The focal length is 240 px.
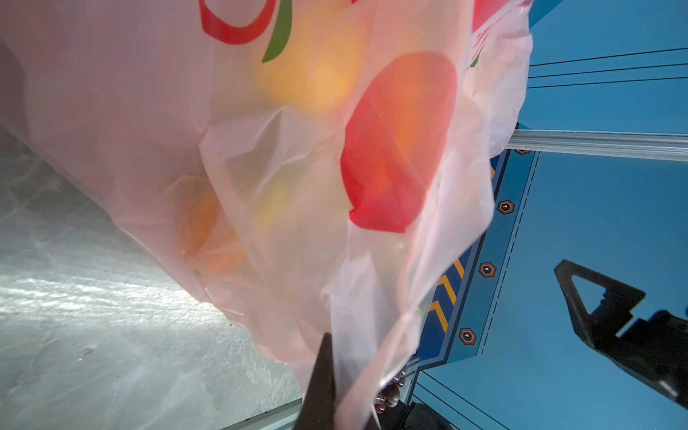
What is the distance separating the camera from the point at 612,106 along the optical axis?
1.795ft

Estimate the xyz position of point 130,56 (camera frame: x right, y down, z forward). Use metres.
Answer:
(-0.109, -0.076, 0.126)

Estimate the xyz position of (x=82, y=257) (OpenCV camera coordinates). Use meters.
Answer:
(-0.140, 0.024, 0.132)

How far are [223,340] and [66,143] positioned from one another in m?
0.170

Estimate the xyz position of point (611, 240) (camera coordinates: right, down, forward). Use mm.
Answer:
(699, 68, 613)

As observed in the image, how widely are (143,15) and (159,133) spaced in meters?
0.055

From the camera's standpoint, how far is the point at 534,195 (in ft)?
2.449

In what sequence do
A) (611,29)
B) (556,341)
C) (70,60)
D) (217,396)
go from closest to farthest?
(70,60)
(217,396)
(611,29)
(556,341)

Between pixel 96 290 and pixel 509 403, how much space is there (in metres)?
0.885

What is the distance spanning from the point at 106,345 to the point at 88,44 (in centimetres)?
15.9

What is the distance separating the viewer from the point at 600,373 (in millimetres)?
564

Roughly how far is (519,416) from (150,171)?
35.70 inches

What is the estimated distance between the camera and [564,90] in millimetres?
565

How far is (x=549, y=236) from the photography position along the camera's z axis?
0.695 metres

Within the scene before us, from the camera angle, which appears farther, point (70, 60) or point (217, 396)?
point (217, 396)

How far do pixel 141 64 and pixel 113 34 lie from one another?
0.56 inches

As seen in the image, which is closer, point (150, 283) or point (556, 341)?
point (150, 283)

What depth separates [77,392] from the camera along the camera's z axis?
0.470ft

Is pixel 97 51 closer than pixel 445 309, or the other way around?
pixel 97 51

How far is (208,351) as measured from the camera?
0.665ft

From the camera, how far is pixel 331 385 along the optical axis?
0.066 meters

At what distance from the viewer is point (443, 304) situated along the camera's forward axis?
79.4cm

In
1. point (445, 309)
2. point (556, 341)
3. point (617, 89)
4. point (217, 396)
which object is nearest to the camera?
point (217, 396)
